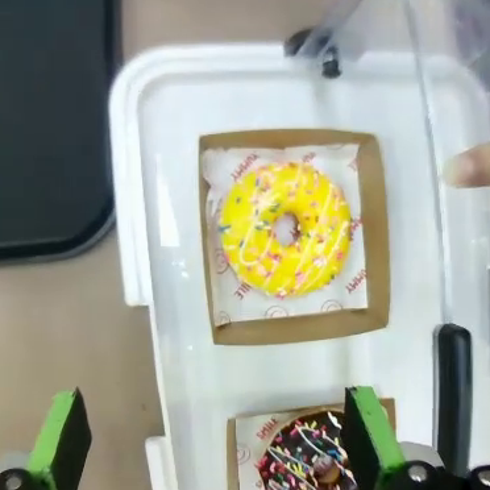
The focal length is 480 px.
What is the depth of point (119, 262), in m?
0.338
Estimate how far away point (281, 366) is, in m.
0.352
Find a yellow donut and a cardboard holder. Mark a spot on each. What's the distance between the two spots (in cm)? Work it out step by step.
Yellow donut: at (295, 269), depth ~ 31.6 cm
Cardboard holder: at (337, 324), depth ~ 33.9 cm
Offset in the image plane ~ 5.3 cm
Depth offset = 33.9 - 31.6 = 2.3 cm
Total distance = sqrt(offset in the image plane**2 + depth offset**2) = sqrt(5.3**2 + 2.3**2) = 5.8 cm
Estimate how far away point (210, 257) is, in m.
0.338
